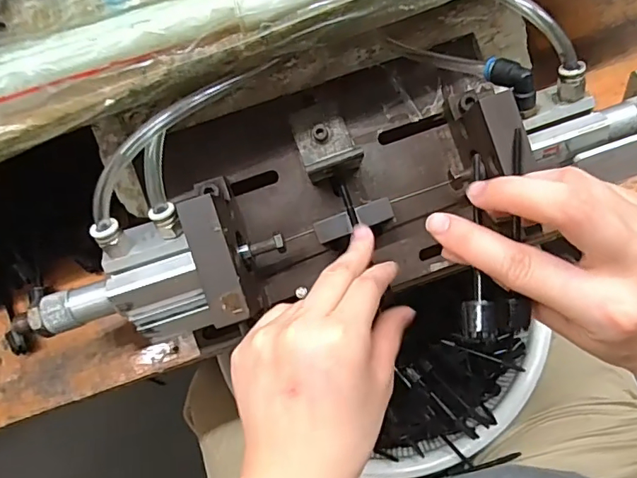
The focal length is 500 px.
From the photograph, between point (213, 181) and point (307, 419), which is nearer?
point (307, 419)

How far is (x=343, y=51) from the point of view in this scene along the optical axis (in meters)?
0.358

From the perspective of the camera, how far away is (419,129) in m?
0.341

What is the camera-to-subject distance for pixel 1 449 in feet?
3.269

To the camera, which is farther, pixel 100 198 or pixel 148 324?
pixel 148 324

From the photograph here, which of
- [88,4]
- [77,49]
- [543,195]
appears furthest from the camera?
[88,4]

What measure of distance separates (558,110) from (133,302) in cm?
26.7

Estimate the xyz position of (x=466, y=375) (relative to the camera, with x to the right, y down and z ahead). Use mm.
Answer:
(152, 138, 495)

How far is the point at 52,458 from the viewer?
39.91 inches

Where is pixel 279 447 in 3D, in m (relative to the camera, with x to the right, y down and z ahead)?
(-0.016, 0.092, 0.225)

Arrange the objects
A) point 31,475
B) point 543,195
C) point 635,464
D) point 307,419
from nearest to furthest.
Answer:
point 543,195 < point 307,419 < point 635,464 < point 31,475

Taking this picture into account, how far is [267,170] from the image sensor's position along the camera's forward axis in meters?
0.347

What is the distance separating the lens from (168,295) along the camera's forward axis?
0.973 feet

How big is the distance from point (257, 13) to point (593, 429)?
0.439 metres

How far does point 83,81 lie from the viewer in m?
0.265

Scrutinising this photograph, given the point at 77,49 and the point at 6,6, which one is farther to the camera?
the point at 6,6

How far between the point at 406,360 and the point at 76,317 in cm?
29.5

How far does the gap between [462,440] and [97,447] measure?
31.77 inches

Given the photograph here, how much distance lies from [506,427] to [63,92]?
454 mm

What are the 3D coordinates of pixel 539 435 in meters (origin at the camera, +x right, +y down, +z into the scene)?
(0.209, 0.185, 0.453)

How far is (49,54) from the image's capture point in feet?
0.856

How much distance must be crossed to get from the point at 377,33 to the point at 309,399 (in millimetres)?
258

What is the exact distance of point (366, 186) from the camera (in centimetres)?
34.1
